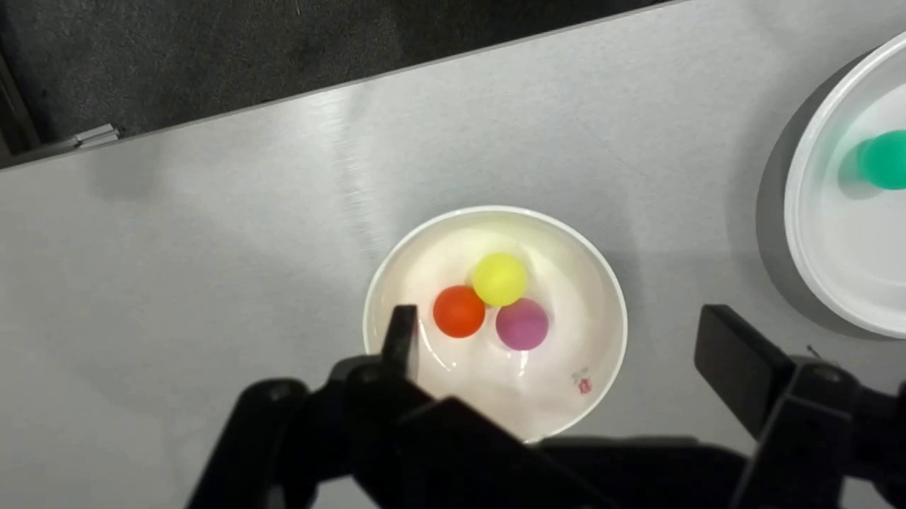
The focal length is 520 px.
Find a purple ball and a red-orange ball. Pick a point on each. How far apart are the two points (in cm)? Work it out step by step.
Purple ball: at (522, 324), depth: about 37.1 cm
Red-orange ball: at (458, 312), depth: about 37.4 cm
Offset in the image plane: about 4.6 cm
Depth offset = 37.4 - 37.1 = 0.3 cm
Straight-line distance = sqrt(offset in the image plane^2 + depth offset^2) = sqrt(4.6^2 + 0.3^2) = 4.6 cm
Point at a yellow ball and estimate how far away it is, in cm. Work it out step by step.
Position in the image: (499, 279)
Edges: (471, 279), (526, 279)
Size in pixels = 526 - 471 = 55 px
Real size: about 4.0 cm
Depth = focal length * real size / size in pixels = 520 * 4.0 / 55 = 37.8 cm
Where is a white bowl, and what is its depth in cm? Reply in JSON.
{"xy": [577, 289], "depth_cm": 38.1}
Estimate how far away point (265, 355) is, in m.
0.447
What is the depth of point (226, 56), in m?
1.103
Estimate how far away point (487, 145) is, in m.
0.379
